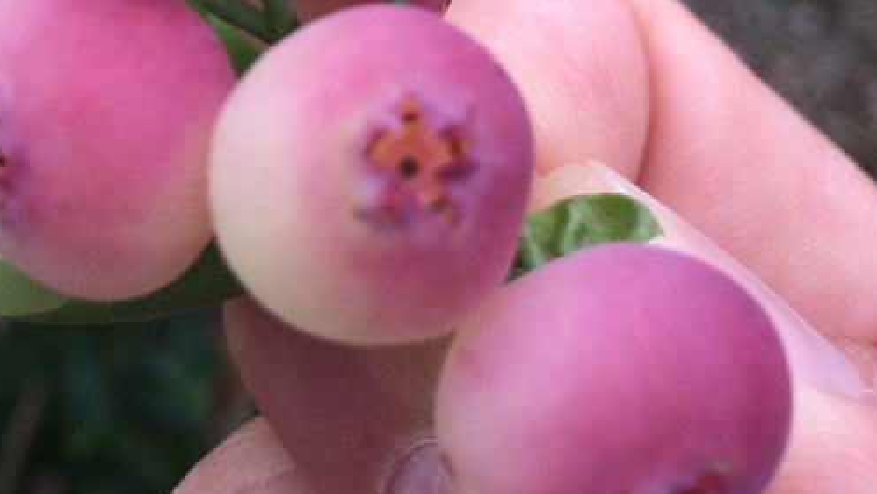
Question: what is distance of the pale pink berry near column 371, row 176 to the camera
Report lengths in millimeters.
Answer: I'd say 90 mm.

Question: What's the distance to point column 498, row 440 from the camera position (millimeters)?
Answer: Its depth is about 93 mm.

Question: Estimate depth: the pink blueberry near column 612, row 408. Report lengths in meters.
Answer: That's 0.091 m.

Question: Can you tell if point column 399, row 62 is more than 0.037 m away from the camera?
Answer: Yes.

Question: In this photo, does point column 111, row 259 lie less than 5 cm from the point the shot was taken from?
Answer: No.

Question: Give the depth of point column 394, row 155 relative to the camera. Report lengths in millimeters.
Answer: About 89 mm from the camera.

